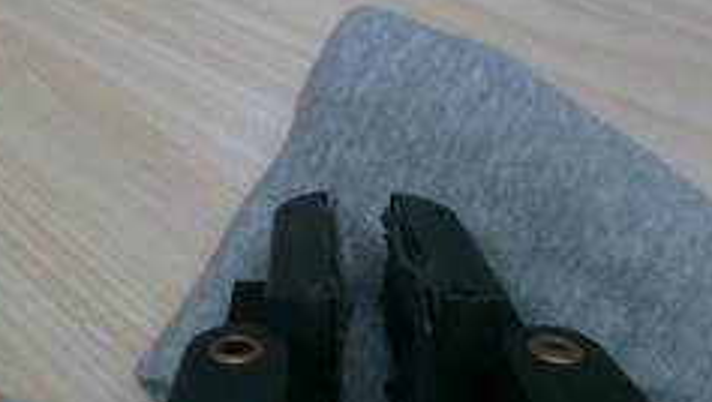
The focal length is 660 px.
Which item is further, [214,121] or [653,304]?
[214,121]

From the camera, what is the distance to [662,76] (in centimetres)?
14.5

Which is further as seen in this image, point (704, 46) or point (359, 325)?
point (704, 46)

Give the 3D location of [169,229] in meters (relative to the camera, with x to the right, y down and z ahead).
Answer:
(-0.038, 0.006, 0.131)

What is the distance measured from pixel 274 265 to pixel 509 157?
0.04m

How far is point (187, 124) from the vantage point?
0.14 meters

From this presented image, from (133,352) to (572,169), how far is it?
83 mm

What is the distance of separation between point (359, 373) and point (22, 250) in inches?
3.29

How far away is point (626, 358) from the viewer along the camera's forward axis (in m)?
0.09

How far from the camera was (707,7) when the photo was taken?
15.4cm

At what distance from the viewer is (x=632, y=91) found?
0.14 m

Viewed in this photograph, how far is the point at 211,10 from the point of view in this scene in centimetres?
16.1

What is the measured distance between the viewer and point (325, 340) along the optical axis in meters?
0.07

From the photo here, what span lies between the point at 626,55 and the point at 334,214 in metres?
0.09

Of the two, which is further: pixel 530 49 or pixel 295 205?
pixel 530 49

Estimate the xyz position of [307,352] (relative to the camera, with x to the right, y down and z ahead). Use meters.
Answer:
(-0.005, 0.017, 0.071)

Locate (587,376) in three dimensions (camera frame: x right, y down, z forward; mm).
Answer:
(22, 17, 65)

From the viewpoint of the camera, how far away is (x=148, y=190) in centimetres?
13.6

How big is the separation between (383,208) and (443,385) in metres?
0.03

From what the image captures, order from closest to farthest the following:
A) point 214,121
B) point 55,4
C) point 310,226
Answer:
point 310,226 < point 214,121 < point 55,4

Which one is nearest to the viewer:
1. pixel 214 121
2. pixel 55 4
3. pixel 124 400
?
pixel 124 400

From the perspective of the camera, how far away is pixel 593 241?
8.5 centimetres

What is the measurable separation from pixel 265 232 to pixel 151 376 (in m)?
0.03
